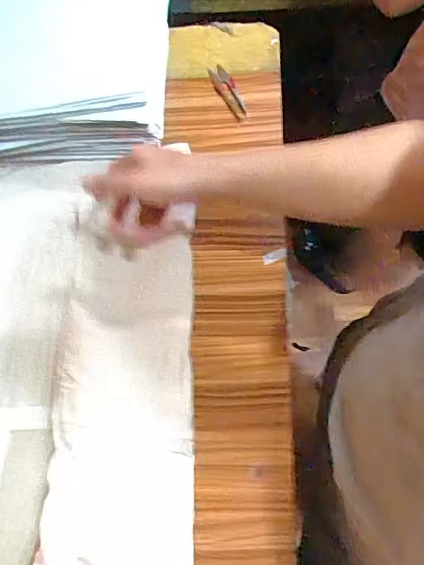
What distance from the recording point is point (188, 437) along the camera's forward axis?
488 millimetres

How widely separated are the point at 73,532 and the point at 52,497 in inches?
1.47

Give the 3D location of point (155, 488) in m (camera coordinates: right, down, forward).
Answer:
(-0.056, 0.204, 0.472)

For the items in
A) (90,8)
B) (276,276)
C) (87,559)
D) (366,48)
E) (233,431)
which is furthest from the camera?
(366,48)

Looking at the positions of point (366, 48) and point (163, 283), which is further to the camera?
point (366, 48)

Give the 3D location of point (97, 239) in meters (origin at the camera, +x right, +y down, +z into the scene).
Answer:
(-0.142, -0.055, 0.579)

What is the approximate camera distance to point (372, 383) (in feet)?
1.26

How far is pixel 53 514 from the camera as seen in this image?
44.3 cm

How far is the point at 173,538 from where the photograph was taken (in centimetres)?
46.6

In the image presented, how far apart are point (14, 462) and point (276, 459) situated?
0.28 m

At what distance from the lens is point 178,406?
50.0cm

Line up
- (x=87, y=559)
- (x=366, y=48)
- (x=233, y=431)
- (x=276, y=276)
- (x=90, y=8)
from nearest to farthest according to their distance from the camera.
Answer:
1. (x=87, y=559)
2. (x=233, y=431)
3. (x=276, y=276)
4. (x=90, y=8)
5. (x=366, y=48)

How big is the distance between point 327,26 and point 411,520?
2.390 ft

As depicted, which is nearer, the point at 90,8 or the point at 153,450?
the point at 153,450

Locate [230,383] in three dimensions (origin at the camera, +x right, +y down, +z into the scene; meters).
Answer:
(0.021, 0.111, 0.518)

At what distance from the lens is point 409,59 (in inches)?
25.47

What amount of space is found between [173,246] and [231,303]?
0.10m

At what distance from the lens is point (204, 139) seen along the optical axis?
62.5 centimetres

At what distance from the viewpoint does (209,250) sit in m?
0.57

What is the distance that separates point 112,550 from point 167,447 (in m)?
0.10

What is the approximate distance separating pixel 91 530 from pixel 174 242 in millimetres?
313

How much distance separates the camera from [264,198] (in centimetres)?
45.1

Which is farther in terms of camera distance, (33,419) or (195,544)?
(33,419)
